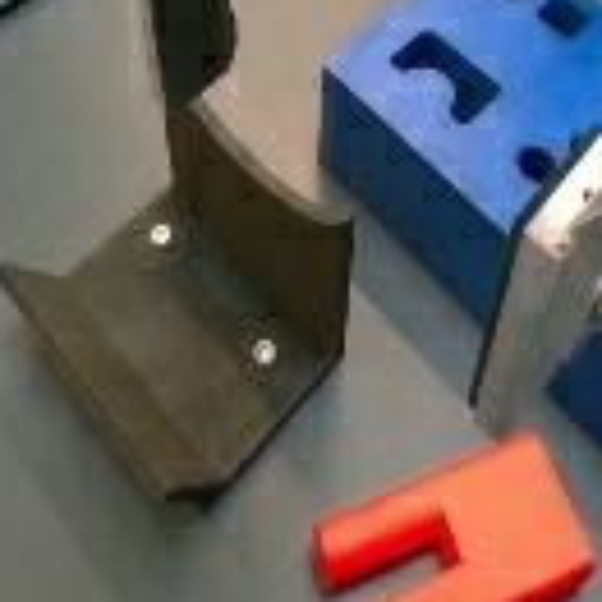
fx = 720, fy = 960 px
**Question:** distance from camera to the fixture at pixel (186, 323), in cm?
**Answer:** The camera is 34.2 cm from the fixture at pixel (186, 323).

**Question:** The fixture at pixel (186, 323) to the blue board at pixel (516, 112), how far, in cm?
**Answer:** About 17.8 cm.

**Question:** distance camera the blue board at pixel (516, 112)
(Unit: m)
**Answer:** It's 0.352 m away.

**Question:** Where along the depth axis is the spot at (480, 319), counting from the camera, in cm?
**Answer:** Somewhere near 35.1 cm.

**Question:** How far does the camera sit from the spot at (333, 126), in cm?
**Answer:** The depth is 38.2 cm.

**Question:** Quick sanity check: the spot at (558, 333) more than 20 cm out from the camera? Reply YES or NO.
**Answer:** NO

